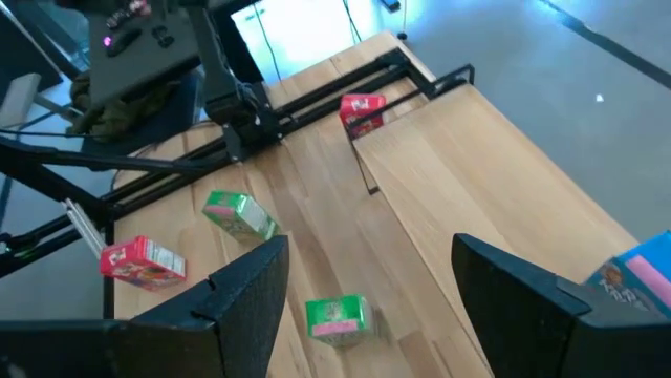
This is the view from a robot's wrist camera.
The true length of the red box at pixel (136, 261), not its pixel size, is 13.4 centimetres.
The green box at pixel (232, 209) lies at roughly 51.9 centimetres from the camera.
